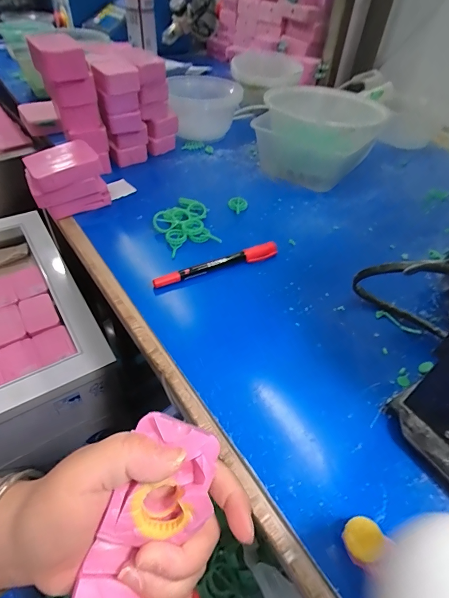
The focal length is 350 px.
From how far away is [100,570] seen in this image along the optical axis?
0.592 ft

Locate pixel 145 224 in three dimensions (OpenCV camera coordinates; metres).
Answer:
(-0.092, -0.088, 0.411)

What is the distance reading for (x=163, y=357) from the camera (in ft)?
0.94

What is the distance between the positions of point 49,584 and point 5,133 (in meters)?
1.01

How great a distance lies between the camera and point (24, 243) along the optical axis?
0.66 m

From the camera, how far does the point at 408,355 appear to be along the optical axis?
29.8cm

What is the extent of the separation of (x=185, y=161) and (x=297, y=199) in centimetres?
18.2

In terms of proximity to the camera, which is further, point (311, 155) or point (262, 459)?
point (311, 155)

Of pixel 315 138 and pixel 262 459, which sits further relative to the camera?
pixel 315 138

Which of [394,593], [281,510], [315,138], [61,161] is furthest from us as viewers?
[315,138]

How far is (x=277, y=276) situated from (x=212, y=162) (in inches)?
10.52

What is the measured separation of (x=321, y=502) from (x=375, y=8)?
851 mm

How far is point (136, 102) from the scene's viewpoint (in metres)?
0.46

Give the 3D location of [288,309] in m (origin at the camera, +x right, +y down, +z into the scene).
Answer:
(0.061, 0.010, 0.332)

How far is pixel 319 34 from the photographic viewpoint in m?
0.77

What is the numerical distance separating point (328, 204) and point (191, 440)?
38.1 centimetres

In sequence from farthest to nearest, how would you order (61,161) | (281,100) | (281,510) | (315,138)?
(281,100), (315,138), (61,161), (281,510)

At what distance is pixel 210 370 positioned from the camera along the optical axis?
276 mm

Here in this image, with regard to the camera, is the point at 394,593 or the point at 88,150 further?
the point at 88,150

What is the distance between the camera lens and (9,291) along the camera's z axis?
544 millimetres

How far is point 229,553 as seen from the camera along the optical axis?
29.3 cm

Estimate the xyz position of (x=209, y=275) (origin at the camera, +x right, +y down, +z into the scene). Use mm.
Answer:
(-15, -24, 354)

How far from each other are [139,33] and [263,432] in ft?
3.10
